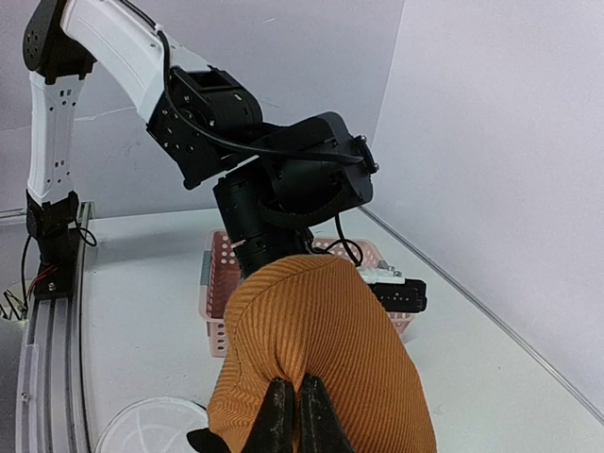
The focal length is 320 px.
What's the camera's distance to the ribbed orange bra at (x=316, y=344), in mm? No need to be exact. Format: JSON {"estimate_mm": 93}
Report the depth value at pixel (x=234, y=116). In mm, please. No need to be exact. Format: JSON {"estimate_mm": 227}
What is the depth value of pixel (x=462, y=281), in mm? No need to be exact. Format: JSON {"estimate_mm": 684}
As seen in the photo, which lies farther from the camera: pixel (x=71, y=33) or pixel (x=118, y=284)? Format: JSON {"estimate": "pixel (x=118, y=284)"}
